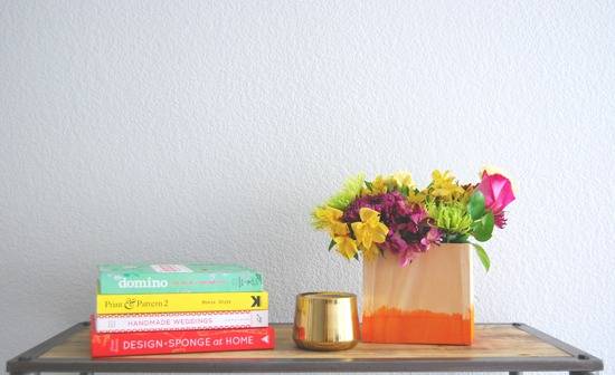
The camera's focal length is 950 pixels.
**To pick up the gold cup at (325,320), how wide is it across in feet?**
0.3 ft

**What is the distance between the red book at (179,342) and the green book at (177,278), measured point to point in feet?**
0.3 ft

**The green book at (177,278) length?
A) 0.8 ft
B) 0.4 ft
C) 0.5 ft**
A) 0.8 ft

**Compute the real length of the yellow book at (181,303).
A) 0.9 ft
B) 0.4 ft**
A) 0.9 ft

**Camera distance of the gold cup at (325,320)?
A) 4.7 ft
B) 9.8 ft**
A) 4.7 ft

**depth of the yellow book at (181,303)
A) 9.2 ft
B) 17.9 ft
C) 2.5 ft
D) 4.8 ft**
D) 4.8 ft

